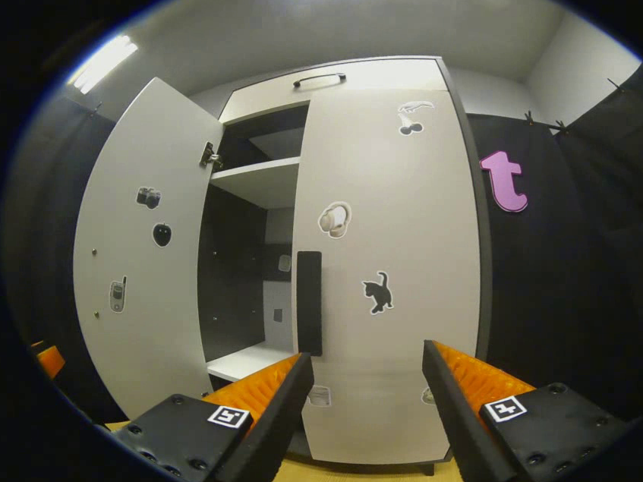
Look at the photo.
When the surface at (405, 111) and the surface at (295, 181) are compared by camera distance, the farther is the surface at (295, 181).
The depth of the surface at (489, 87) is 998 millimeters.
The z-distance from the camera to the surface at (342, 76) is 379 millimeters.
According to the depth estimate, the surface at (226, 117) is 483 millimeters from the camera.
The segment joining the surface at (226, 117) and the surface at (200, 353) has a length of 603 millimeters.
